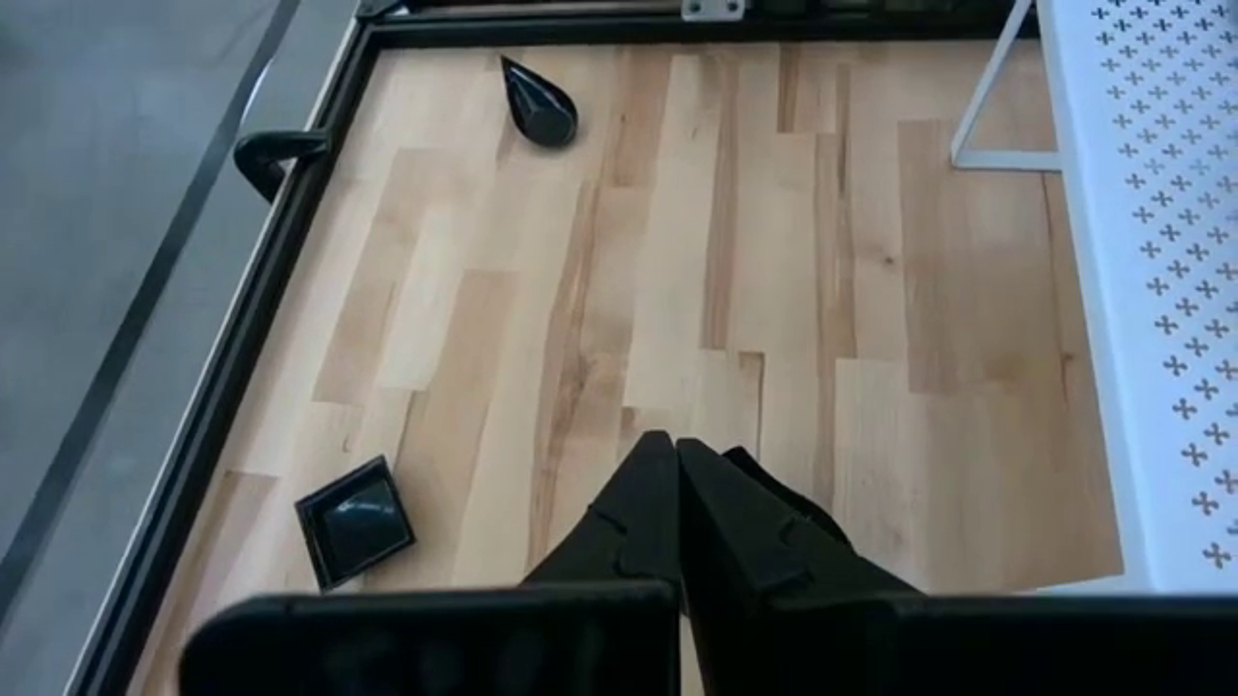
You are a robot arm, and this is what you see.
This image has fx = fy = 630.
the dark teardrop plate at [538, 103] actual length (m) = 0.07
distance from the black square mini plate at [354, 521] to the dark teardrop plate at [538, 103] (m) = 0.34
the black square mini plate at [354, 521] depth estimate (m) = 0.38
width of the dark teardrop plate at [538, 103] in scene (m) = 0.05
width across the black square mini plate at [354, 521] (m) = 0.06
